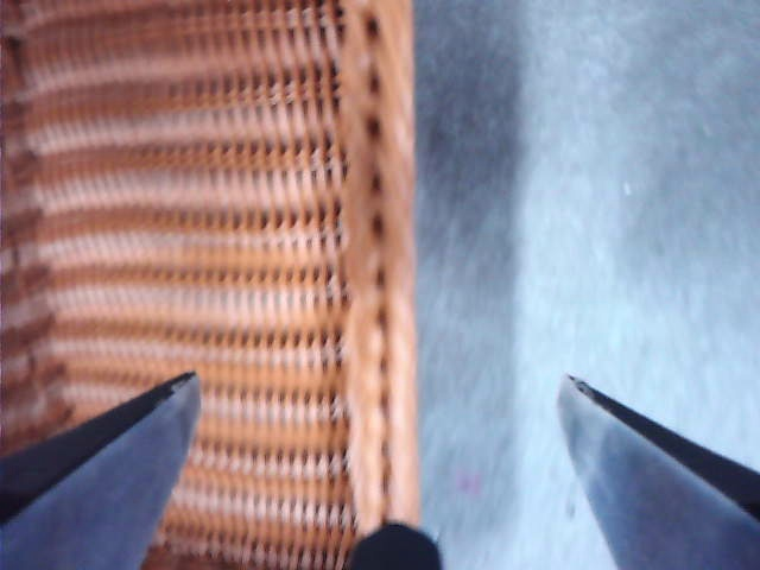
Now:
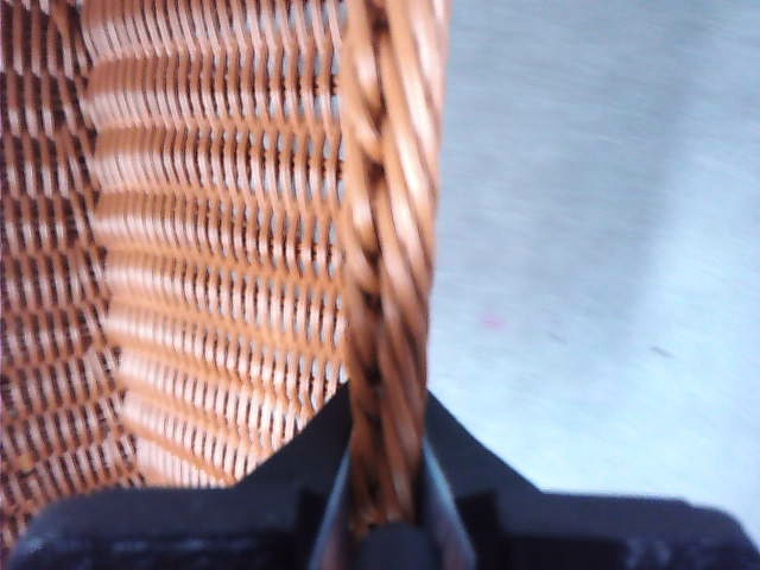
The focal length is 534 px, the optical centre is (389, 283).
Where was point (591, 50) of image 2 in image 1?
[589, 32]
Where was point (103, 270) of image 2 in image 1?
out of view
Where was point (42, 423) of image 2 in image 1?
out of view
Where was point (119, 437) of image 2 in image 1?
out of view
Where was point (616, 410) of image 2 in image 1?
out of view
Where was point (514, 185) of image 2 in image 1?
[471, 278]
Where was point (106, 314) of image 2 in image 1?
out of view
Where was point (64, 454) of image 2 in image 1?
out of view
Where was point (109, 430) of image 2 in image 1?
out of view
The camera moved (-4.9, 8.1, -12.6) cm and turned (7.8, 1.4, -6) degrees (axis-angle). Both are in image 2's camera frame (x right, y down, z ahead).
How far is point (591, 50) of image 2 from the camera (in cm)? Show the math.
Same point in image 1: (589, 32)
Lens distortion: small
Corrected for the turn = (589, 32) rotated by (-7.8, -1.4, 6) degrees = (585, 137)
Parallax in y = 137 - 50 = 87 px
Pixels from centre = 137 - 283 = -146 px
Depth = (focal length * move down - pixels from centre * move ahead) / parallax = (534 * 8.1 - (-146) * (-12.6)) / 87 = (4325.4 - 1839.6) / 87 = 2485.8 / 87 = 28.6 cm
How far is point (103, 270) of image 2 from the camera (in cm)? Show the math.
Same point in image 1: out of view, so can't triangulate
Depth: about 24.4 cm
